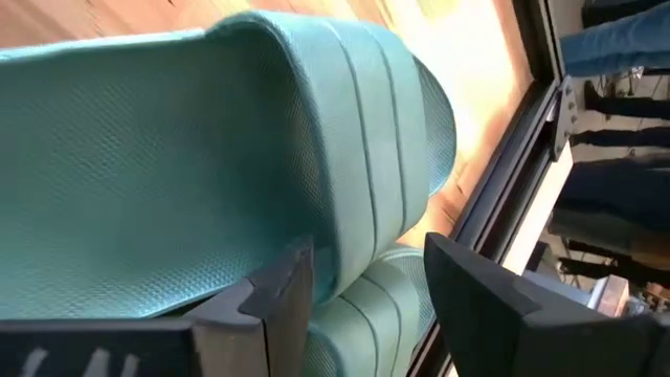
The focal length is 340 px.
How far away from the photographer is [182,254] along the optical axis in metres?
0.116

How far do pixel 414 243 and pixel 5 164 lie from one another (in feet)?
0.707

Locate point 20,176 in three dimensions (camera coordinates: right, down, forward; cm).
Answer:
(-8.5, -0.4, 8.9)

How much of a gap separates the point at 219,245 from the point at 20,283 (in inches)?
2.12

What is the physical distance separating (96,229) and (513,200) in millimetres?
308

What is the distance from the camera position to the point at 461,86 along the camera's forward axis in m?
0.250

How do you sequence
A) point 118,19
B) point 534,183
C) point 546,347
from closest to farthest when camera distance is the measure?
point 546,347 < point 118,19 < point 534,183

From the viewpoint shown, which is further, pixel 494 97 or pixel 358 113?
pixel 494 97

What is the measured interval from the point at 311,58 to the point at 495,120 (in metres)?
0.244

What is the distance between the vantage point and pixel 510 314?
0.201ft

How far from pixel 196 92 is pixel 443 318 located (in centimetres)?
10.1

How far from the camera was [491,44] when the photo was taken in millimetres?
267

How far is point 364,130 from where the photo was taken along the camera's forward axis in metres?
0.112

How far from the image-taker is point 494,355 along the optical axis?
0.067m

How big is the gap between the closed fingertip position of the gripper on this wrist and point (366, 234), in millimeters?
11

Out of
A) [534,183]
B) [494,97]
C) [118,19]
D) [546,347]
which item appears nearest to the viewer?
[546,347]

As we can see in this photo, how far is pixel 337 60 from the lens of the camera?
10.2cm

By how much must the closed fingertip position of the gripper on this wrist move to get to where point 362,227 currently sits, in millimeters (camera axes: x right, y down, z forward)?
(-3, -6, 8)

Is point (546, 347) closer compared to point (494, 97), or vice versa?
point (546, 347)

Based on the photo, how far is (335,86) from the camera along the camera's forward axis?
10.1 cm

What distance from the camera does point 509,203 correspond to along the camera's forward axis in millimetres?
300

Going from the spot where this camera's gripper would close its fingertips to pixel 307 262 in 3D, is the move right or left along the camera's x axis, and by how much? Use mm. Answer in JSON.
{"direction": "left", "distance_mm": 19}

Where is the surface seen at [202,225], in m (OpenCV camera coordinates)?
(-0.048, 0.012, 0.119)

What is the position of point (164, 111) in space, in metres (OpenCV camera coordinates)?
(-0.055, -0.025, 0.107)

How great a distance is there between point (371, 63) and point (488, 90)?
0.659 feet

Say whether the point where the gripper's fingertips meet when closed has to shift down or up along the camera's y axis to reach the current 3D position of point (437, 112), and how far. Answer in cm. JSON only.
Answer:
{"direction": "up", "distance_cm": 5.4}
